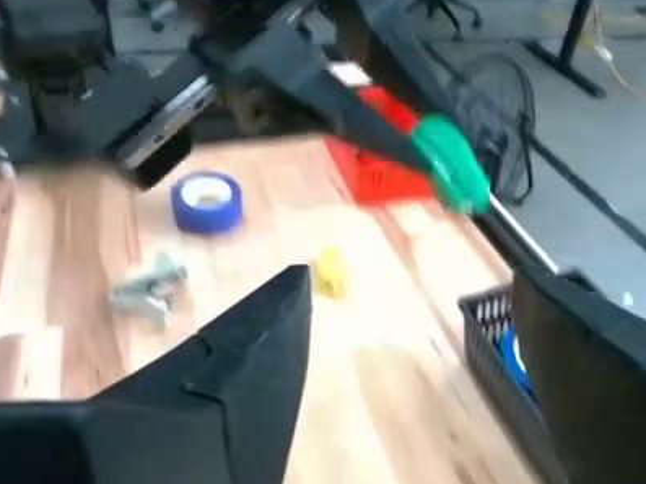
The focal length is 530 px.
How wide does the blue tape roll located at (205, 193) measure (cm)? Tell me briefly.
It measures about 6.0 centimeters.
